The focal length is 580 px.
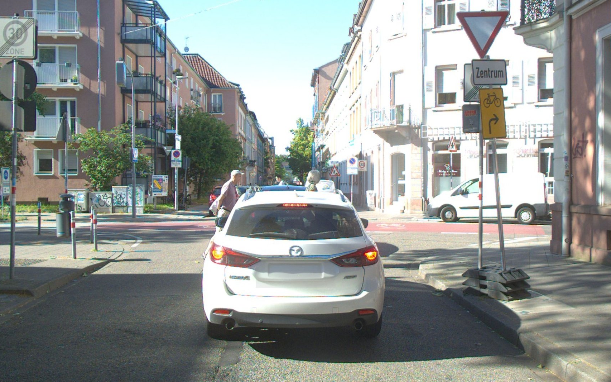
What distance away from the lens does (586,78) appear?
9995mm

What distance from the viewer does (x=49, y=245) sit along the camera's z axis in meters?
13.7

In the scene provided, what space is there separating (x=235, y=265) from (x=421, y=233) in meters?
13.1

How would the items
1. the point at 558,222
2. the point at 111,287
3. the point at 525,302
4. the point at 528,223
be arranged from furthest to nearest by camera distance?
the point at 528,223
the point at 558,222
the point at 111,287
the point at 525,302

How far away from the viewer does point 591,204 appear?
976 cm

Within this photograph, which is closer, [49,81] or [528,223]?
[528,223]

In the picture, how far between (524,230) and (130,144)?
20295mm

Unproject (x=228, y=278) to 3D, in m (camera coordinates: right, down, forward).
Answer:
(-0.69, 0.75, 5.19)

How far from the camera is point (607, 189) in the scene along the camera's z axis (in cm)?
943

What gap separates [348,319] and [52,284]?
5.58 m

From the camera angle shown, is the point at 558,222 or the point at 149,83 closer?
the point at 558,222

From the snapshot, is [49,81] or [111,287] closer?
[111,287]

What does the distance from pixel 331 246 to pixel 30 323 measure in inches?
156

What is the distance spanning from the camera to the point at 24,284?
846 centimetres

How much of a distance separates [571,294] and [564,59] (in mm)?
5125

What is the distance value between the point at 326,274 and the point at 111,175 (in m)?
28.2

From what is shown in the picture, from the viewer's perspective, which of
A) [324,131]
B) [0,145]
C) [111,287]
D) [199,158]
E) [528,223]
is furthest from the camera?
[324,131]

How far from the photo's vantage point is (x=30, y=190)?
32.7m

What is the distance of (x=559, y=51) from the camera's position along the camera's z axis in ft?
35.6

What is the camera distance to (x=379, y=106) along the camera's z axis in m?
33.0

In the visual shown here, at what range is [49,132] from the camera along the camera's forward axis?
33.1 metres

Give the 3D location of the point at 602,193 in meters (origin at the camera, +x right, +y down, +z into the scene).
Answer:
(4.92, 0.04, 9.51)

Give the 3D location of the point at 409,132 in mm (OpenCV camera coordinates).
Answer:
(5284, -2816, 29258)
